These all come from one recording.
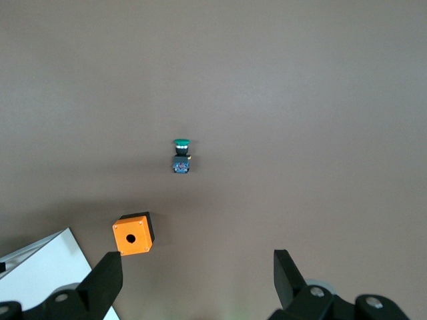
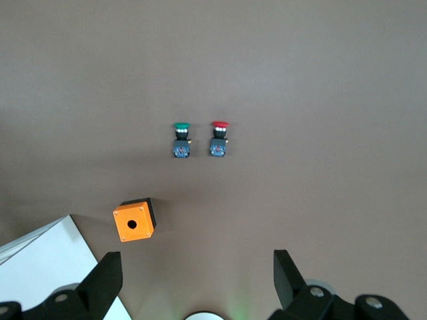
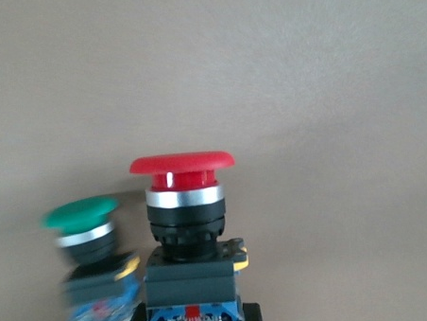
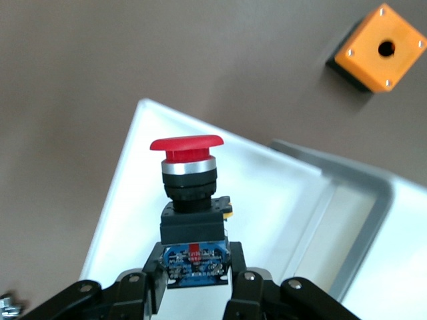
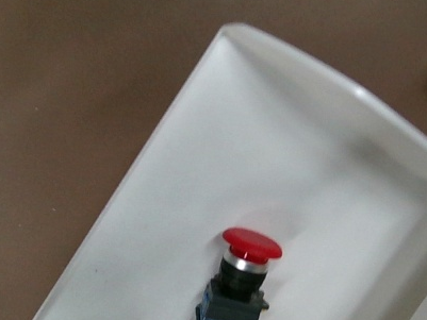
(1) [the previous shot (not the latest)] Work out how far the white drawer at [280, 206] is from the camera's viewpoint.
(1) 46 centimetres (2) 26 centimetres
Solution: (2)
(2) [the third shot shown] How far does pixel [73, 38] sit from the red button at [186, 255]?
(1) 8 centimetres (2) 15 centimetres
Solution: (2)
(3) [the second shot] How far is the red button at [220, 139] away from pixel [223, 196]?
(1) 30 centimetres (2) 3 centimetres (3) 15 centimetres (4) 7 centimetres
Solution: (3)
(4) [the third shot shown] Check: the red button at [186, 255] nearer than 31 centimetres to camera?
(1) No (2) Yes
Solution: (2)
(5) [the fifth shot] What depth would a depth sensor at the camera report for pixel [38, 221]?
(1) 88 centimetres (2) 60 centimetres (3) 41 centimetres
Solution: (3)
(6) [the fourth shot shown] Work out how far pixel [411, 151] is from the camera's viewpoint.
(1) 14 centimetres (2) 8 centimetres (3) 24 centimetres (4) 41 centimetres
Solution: (4)
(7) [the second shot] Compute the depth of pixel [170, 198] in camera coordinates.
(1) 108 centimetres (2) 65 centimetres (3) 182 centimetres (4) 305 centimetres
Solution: (2)
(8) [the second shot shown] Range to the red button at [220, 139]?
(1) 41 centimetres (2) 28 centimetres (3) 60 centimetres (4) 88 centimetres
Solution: (3)
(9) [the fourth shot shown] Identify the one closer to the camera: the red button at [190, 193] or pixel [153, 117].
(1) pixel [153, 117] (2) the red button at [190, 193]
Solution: (2)
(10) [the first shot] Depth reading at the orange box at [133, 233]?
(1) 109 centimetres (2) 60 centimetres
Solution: (2)
